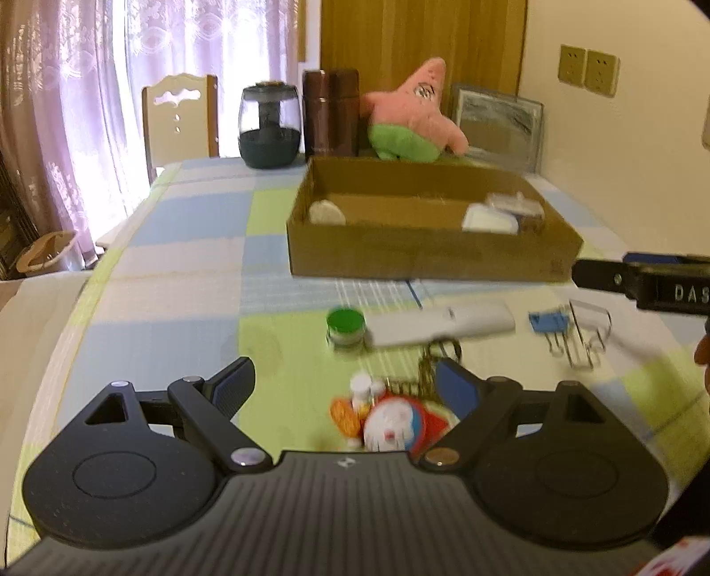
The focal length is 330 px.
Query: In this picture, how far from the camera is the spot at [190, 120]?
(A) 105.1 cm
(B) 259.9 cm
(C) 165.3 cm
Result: (A) 105.1 cm
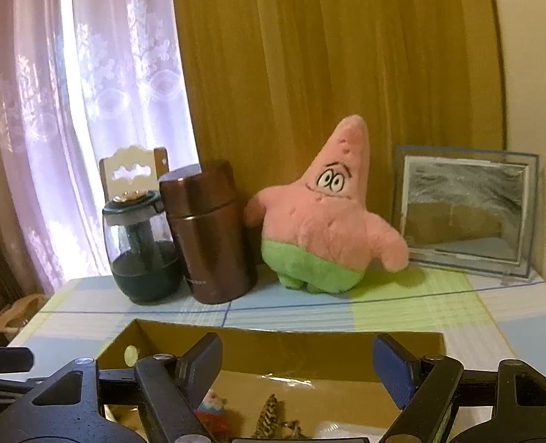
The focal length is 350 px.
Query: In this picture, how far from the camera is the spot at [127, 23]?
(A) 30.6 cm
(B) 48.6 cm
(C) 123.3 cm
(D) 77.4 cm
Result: (C) 123.3 cm
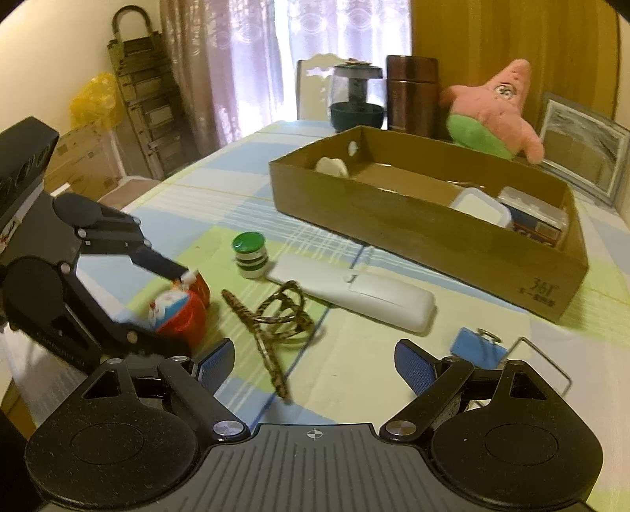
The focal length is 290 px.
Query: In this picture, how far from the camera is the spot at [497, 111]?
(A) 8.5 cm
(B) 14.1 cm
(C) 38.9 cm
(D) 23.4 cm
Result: (C) 38.9 cm
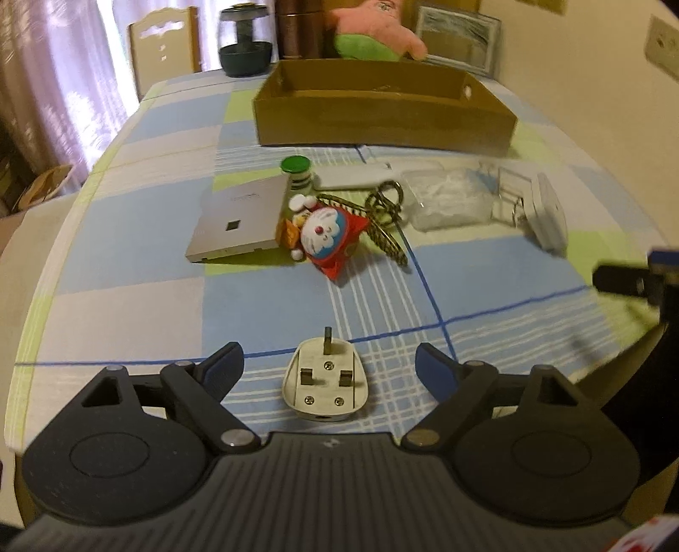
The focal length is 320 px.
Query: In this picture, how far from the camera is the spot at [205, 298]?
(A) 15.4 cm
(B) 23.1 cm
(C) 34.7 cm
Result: (B) 23.1 cm
